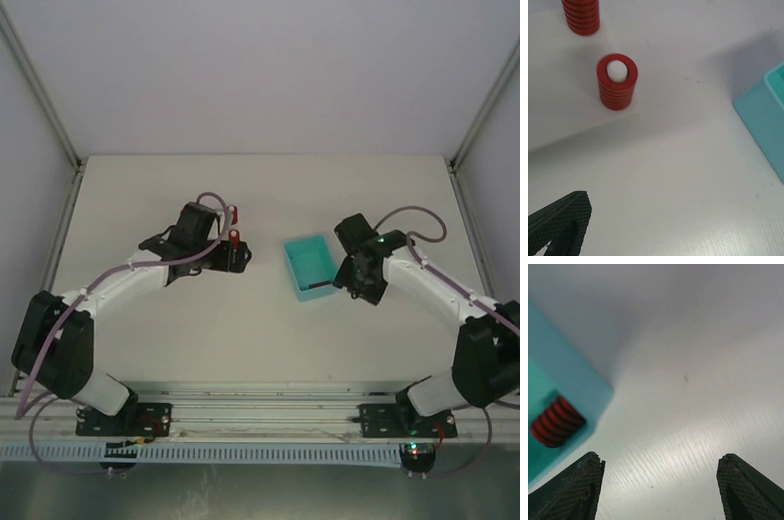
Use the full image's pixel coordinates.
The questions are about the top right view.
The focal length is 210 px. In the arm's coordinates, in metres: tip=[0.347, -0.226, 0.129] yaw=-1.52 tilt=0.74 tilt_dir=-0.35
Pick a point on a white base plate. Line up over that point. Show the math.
White base plate: pixel (546, 118)
Where the gripper would land: (644, 191)
Offset right in the picture: about -0.089 m
Offset up in the picture: about 0.064 m
Picture right, in the arm's axes = (cos(yaw), sin(yaw)) = (cos(-1.52), sin(-1.52)) = (0.051, -0.999)
Picture up, in the arm's axes = (-sin(yaw), cos(yaw)) = (0.999, 0.051)
Move = offset right * picture right + offset up * picture up = -0.089 * (0.051, -0.999) + 0.064 * (0.999, 0.051) = (0.059, 0.092) m
Goal = tip + move = (0.347, -0.226) + (0.059, 0.092) = (0.406, -0.134) m
Length of the move = sqrt(0.059^2 + 0.092^2) = 0.109 m
Lined up to begin with (within 0.02 m)? 0.109 >= 0.02, so no
